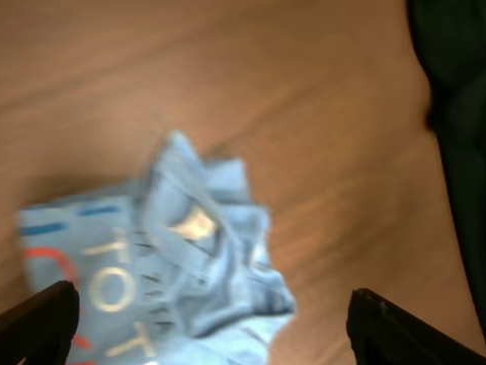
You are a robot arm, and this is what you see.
- i need the depth for the cloth at <155, 242>
I need it in cm.
- The cloth at <155, 242> lies at roughly 31.7 centimetres from the camera.
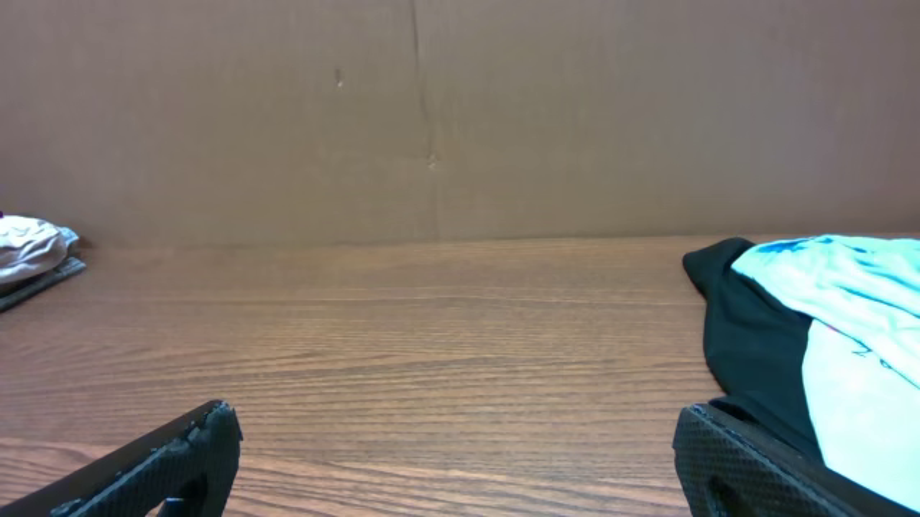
- i need the depth for the black garment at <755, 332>
I need it in cm.
- The black garment lies at roughly 38.5 centimetres from the camera.
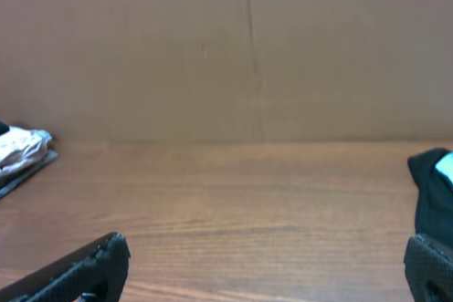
- i need the depth for the black garment at <444, 215>
I need it in cm.
- The black garment at <444, 215> lies at roughly 44.2 centimetres from the camera.
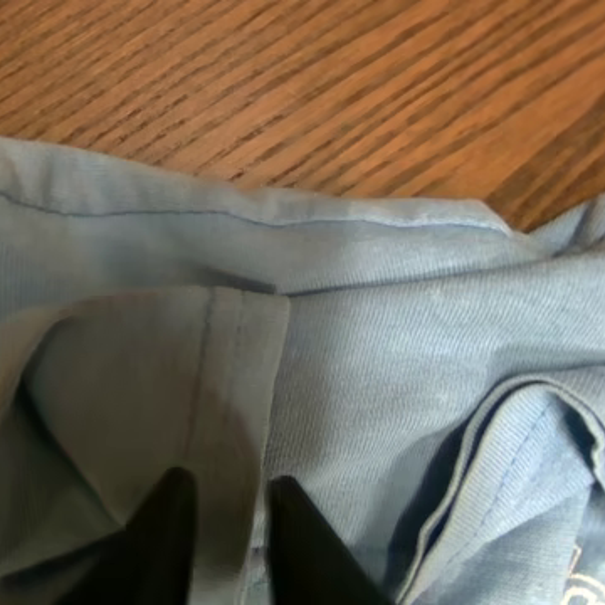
- i need the depth for the cloth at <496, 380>
I need it in cm.
- The cloth lies at roughly 10.9 centimetres from the camera.
